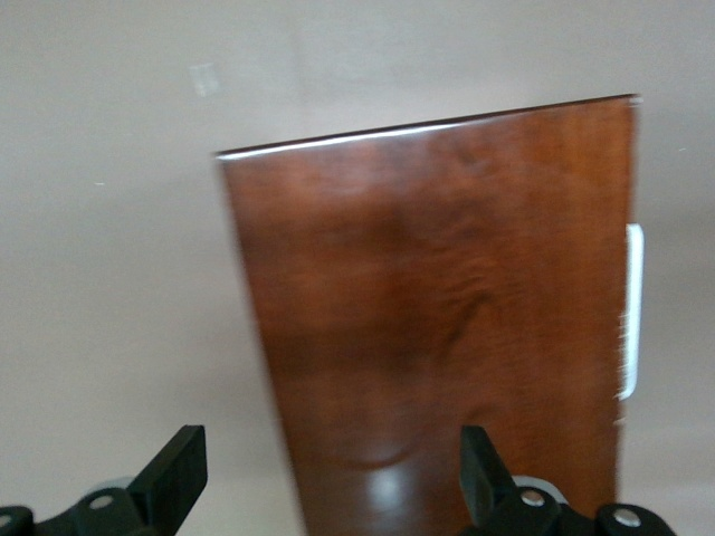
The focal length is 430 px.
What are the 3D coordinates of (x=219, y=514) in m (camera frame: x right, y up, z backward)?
(-0.201, -0.343, -0.610)

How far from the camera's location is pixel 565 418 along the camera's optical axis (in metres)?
0.322

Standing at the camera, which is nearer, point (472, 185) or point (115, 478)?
point (472, 185)

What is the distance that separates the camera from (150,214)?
48.4 centimetres

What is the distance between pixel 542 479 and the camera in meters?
0.338

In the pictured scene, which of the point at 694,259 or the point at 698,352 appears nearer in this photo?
the point at 694,259

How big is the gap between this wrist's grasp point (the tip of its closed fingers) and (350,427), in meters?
0.168

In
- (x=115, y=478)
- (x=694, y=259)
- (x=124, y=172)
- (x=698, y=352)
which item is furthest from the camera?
(x=115, y=478)

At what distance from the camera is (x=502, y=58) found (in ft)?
1.436

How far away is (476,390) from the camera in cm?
31.4

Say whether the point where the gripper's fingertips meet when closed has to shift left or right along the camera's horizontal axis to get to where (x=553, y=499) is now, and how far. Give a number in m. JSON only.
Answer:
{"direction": "right", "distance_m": 0.057}

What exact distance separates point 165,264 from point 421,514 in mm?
377

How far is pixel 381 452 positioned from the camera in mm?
330

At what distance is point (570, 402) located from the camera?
318 mm

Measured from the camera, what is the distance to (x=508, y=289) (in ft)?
0.956

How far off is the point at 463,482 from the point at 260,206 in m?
0.198

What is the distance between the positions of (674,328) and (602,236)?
0.350 m

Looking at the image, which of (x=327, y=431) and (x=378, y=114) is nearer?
(x=327, y=431)

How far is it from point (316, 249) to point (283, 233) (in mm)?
24

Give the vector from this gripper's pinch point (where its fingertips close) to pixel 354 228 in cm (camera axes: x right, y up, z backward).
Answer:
(0.6, 9.1, -11.5)

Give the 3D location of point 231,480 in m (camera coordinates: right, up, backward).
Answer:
(-0.178, -0.287, -0.593)

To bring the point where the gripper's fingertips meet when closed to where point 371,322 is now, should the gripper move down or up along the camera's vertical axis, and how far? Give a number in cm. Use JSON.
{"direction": "up", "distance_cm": 2.8}

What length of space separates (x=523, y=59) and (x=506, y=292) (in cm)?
28.1

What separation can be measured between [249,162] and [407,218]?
0.104m

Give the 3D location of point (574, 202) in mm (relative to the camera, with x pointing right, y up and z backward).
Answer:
(136, 45, -274)

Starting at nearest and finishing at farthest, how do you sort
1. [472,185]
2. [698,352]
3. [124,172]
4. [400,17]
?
[472,185] → [400,17] → [124,172] → [698,352]

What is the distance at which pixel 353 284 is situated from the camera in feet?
0.951
